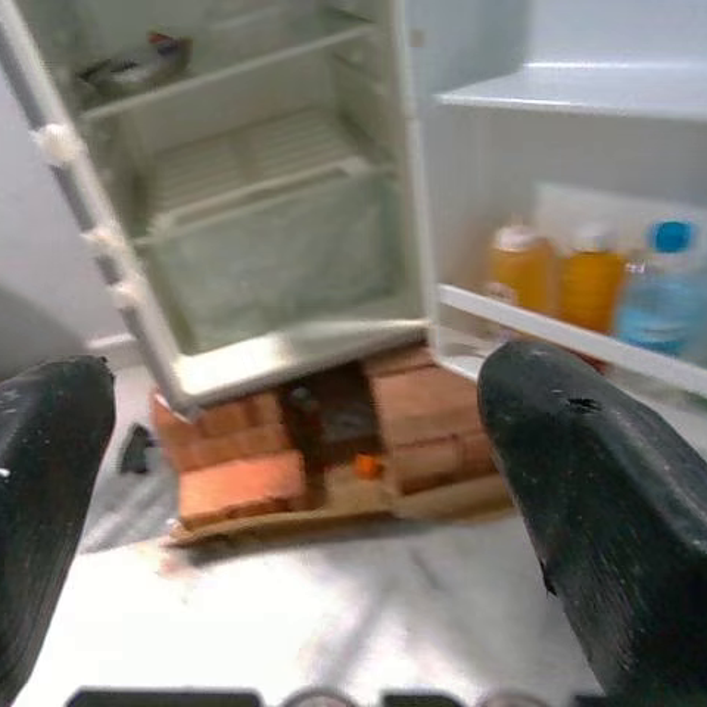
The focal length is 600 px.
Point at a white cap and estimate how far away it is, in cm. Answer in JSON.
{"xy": [595, 236], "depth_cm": 55.8}
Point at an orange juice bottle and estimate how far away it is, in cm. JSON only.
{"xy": [520, 254], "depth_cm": 62.1}
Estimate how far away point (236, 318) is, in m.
0.928
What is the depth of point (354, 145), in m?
0.844
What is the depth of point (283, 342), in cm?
92.7
